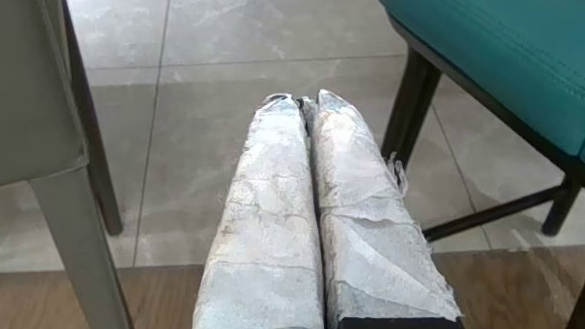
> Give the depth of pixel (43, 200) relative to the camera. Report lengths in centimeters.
~47.4 cm.
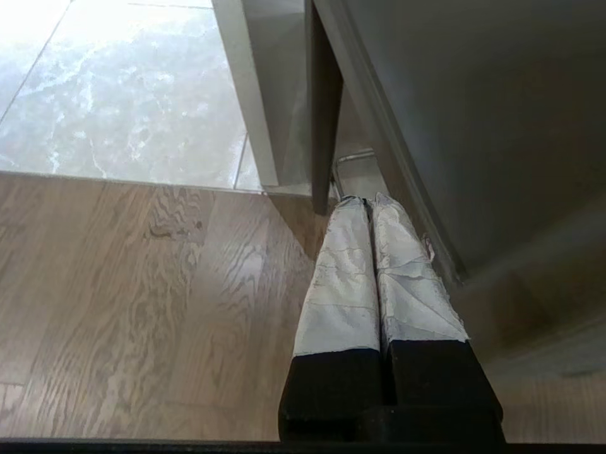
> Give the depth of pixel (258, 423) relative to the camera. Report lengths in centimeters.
~72.6 cm.
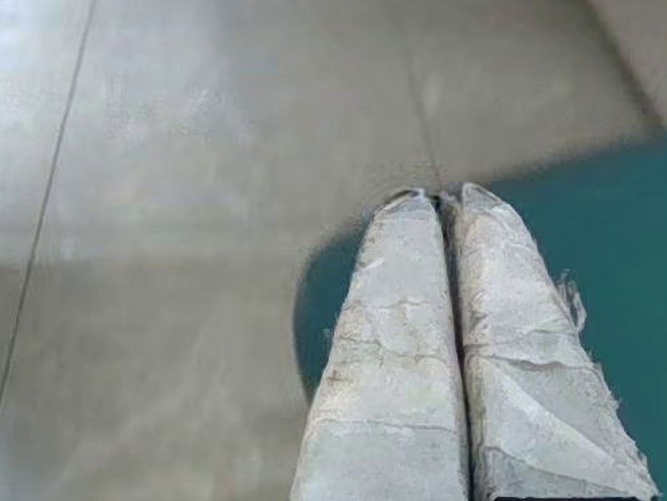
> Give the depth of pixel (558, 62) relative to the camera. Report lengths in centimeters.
~166.4 cm.
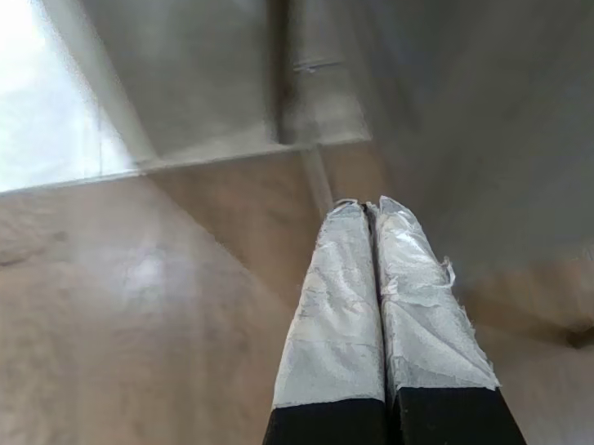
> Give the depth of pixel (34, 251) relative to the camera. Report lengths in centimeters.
~84.2 cm.
